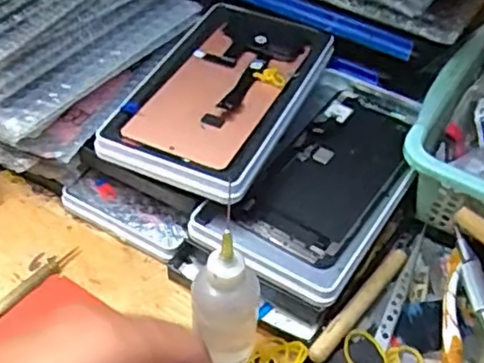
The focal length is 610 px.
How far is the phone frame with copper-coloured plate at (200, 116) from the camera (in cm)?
41.9
